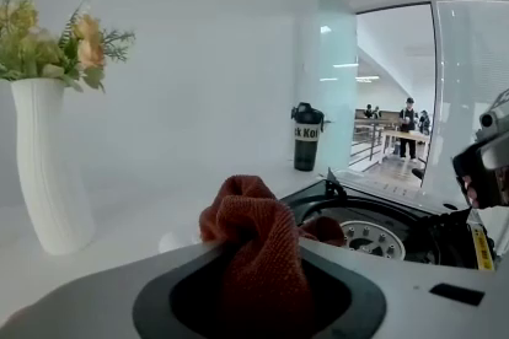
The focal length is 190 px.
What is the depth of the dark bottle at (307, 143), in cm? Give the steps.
True size ~ 21.2 cm
Opposite edges: (307, 103), (307, 171)
Size in pixels = 171 - 103 = 68 px
Distance from the camera = focal length * true size / size in pixels = 190 * 21.2 / 68 = 59.2 cm
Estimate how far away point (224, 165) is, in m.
1.047
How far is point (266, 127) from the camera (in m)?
1.207
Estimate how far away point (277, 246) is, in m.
0.073
